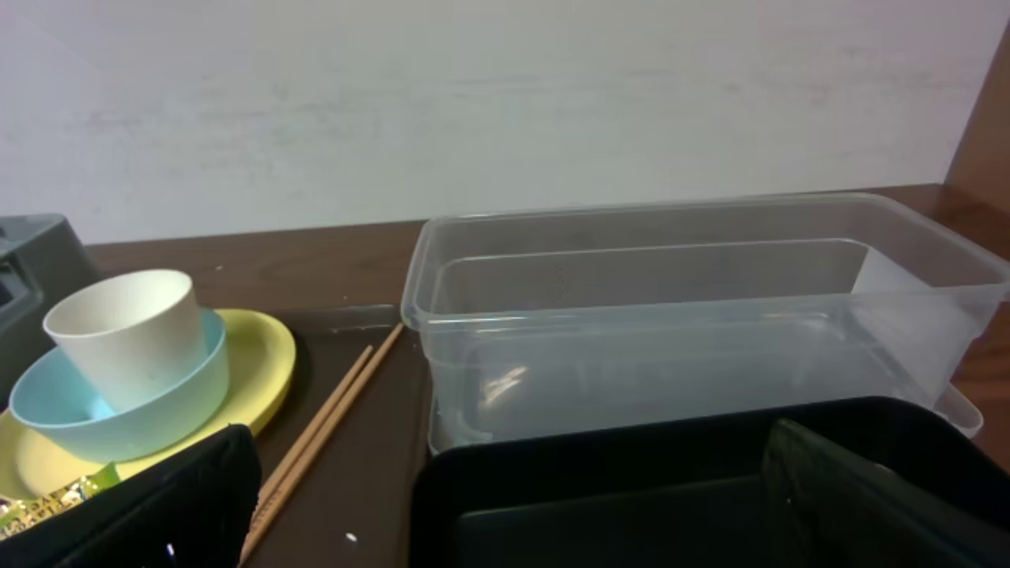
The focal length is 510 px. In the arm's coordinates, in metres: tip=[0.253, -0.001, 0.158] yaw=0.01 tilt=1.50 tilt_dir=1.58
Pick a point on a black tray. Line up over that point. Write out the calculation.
Black tray: pixel (639, 496)
Going straight down, the gripper lands: below the image
Gap right in the image ~ 0.058 m
Gap up in the image ~ 0.113 m
Image right, in the arm's axes = (cos(yaw), sin(yaw)) = (cos(0.01), sin(0.01)) = (1.000, 0.010)
Image up, in the arm's axes = (-sin(yaw), cos(yaw)) = (-0.010, 1.000)
Move = gap right * image right + gap up * image up = 0.058 * (1.000, 0.010) + 0.113 * (-0.010, 1.000) = (0.057, 0.114) m
New position = tip + move = (0.253, -0.001) + (0.057, 0.114) = (0.310, 0.113) m
Length of the move = sqrt(0.057**2 + 0.114**2) = 0.127 m
Lined up before the move (within 0.02 m)? 0.127 >= 0.02, so no
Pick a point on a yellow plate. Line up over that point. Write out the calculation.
Yellow plate: pixel (40, 467)
Going straight down, the gripper lands: below the image
Gap right in the image ~ -0.298 m
Gap up in the image ~ 0.150 m
Image right, in the arm's axes = (cos(yaw), sin(yaw)) = (cos(0.01), sin(0.01)) = (1.000, 0.010)
Image up, in the arm's axes = (-sin(yaw), cos(yaw)) = (-0.010, 1.000)
Move = gap right * image right + gap up * image up = -0.298 * (1.000, 0.010) + 0.150 * (-0.010, 1.000) = (-0.299, 0.147) m
New position = tip + move = (0.253, -0.001) + (-0.299, 0.147) = (-0.046, 0.146) m
Length of the move = sqrt((-0.299)**2 + 0.147**2) = 0.333 m
Lined up before the move (within 0.02 m)? 0.333 >= 0.02, so no
